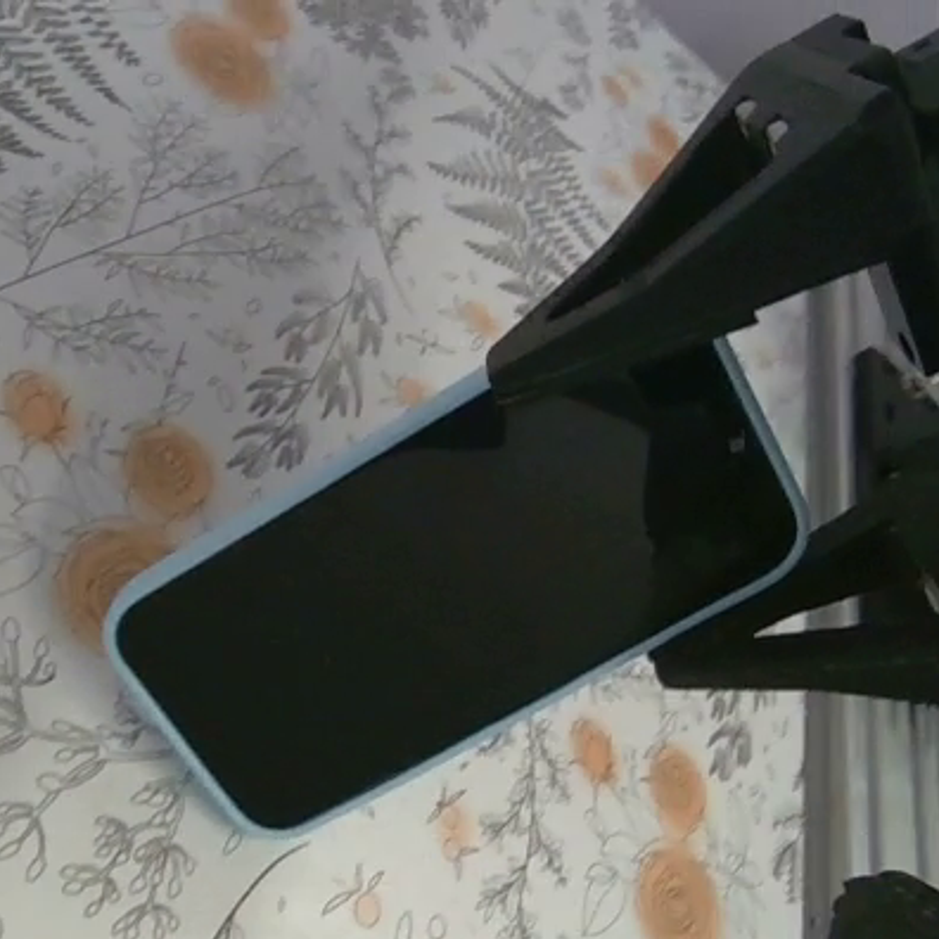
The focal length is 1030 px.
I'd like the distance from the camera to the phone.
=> ~21.9 cm
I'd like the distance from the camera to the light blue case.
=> ~22.2 cm
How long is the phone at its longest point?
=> ~14.8 cm
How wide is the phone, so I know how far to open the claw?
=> ~7.2 cm
